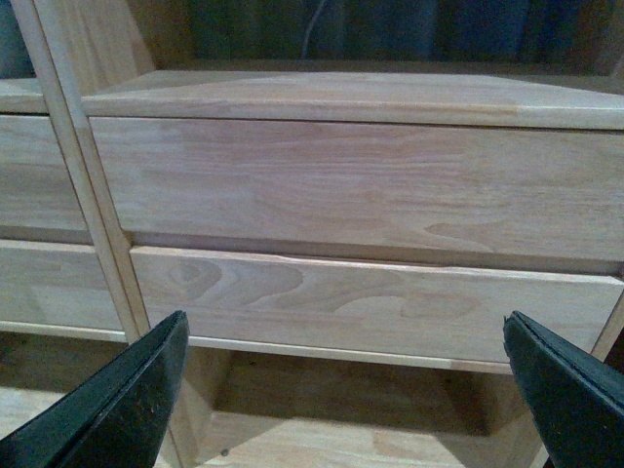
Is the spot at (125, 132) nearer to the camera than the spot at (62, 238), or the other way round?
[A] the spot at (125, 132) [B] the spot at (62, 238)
[A] the spot at (125, 132)
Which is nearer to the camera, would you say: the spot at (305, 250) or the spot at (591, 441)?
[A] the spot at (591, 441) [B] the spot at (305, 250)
[A] the spot at (591, 441)
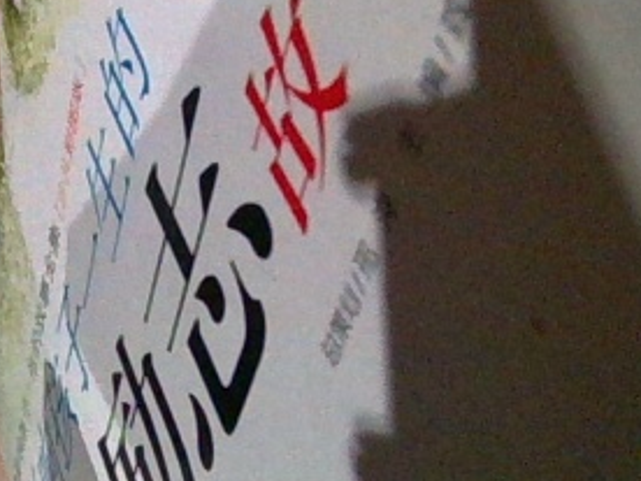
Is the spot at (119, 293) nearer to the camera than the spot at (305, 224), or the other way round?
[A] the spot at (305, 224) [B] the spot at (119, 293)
[A] the spot at (305, 224)
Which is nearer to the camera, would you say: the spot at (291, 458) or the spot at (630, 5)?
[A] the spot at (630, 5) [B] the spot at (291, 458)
[A] the spot at (630, 5)
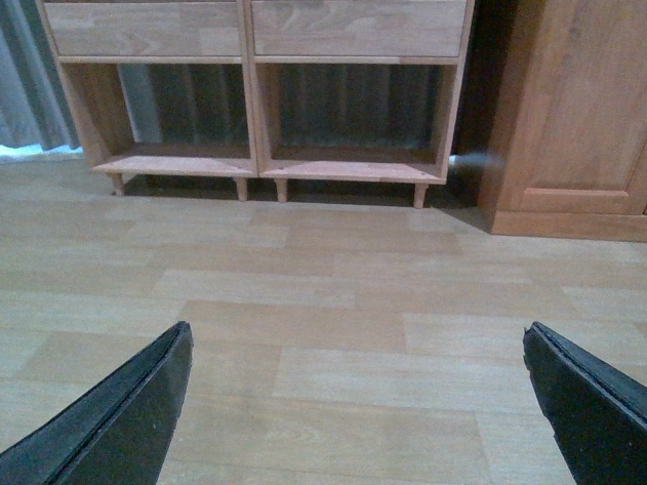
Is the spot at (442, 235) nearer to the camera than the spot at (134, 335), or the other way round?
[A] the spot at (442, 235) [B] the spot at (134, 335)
[B] the spot at (134, 335)
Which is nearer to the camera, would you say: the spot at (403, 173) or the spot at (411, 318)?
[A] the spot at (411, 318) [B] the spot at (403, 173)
[A] the spot at (411, 318)
